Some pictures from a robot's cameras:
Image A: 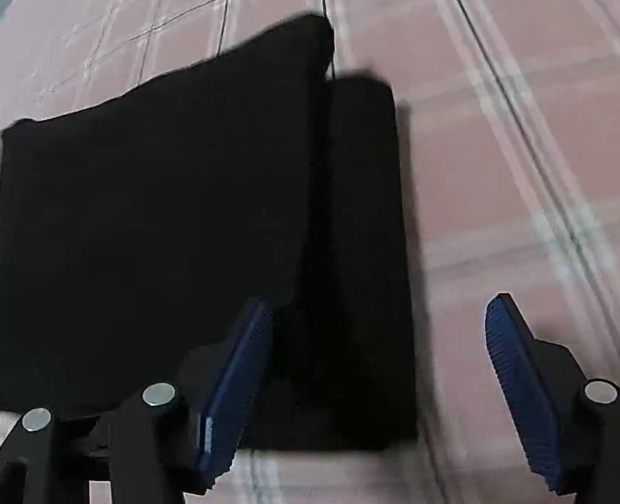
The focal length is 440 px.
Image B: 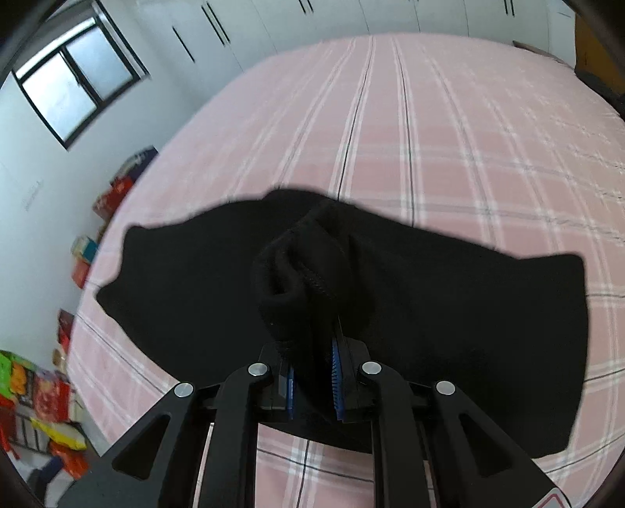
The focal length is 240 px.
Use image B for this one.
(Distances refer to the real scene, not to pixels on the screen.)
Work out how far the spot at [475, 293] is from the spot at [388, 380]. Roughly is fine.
13 cm
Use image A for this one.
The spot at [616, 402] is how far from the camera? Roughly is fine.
7 cm
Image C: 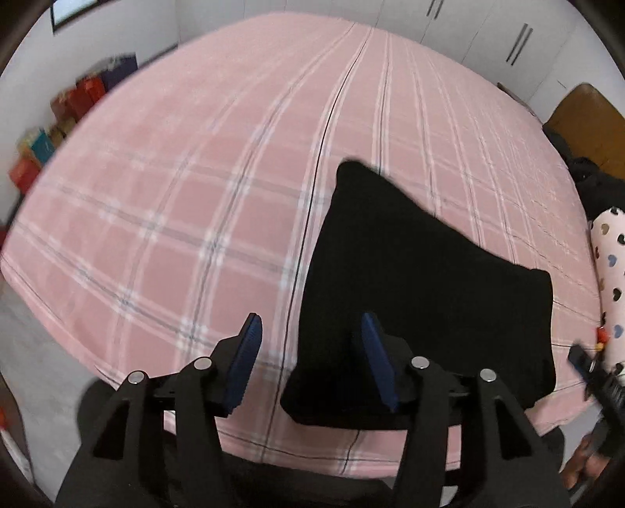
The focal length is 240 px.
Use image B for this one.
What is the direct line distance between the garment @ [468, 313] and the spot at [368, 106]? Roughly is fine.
35 cm
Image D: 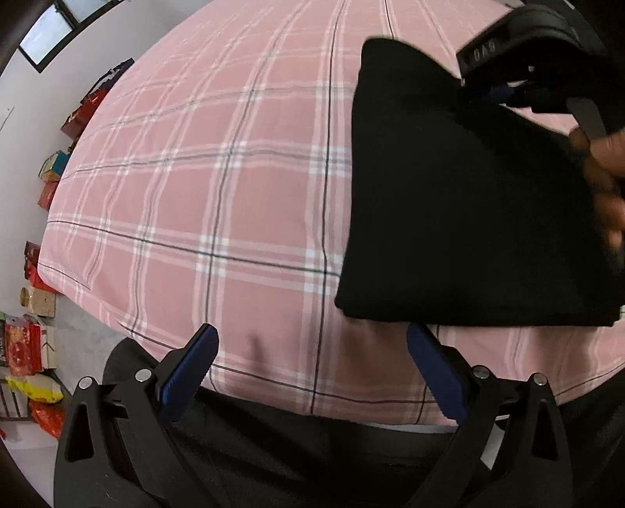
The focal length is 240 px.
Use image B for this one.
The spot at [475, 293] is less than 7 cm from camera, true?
no
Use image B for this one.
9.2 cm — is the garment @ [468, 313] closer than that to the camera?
no
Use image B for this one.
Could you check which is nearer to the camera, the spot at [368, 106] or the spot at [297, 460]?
the spot at [297, 460]
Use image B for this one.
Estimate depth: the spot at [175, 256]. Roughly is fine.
27 cm
